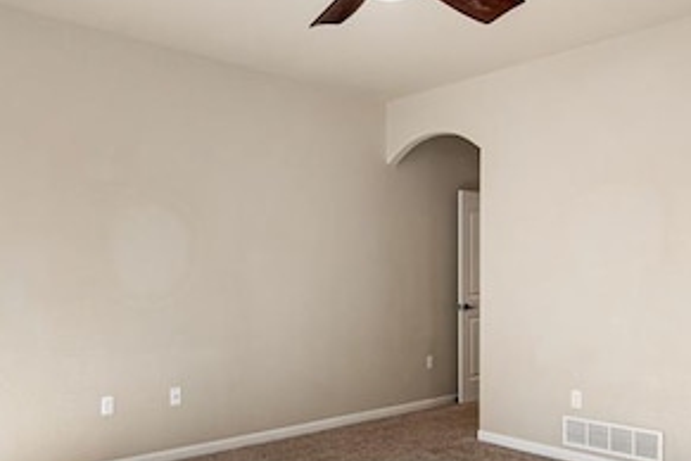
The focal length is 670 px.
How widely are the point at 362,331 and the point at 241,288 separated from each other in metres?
1.22

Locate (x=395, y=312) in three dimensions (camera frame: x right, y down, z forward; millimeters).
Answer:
(442, 729, 5804)

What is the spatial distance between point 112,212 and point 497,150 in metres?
2.71

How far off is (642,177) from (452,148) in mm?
2485

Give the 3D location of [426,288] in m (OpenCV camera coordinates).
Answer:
(0.75, 0.55, 6.08)

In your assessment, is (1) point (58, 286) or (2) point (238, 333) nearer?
(1) point (58, 286)

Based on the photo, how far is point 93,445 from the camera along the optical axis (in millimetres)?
4073

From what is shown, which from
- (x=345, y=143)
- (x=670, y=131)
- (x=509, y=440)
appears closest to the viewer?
(x=670, y=131)

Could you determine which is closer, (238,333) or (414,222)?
(238,333)

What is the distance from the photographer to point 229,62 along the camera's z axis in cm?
483

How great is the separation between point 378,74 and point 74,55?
2.09 m

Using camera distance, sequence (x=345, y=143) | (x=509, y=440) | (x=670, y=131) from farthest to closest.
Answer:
1. (x=345, y=143)
2. (x=509, y=440)
3. (x=670, y=131)

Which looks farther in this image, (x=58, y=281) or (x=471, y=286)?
(x=471, y=286)

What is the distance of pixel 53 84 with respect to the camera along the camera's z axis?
4.05m

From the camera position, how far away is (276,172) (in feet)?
16.7

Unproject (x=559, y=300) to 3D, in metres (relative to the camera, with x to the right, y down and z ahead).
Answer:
(1.46, 0.49, 4.49)

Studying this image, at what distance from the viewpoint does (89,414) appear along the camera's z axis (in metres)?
4.07

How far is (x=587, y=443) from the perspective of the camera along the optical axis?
4236mm

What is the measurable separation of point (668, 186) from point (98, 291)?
3515 mm

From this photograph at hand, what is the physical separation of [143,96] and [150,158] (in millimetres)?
397

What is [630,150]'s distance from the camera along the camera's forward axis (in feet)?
13.6

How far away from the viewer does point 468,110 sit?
16.9ft

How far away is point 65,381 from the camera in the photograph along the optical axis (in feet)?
13.1
